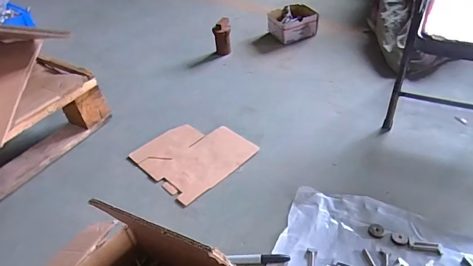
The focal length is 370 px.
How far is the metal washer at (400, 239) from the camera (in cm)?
74.6
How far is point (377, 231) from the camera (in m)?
0.762
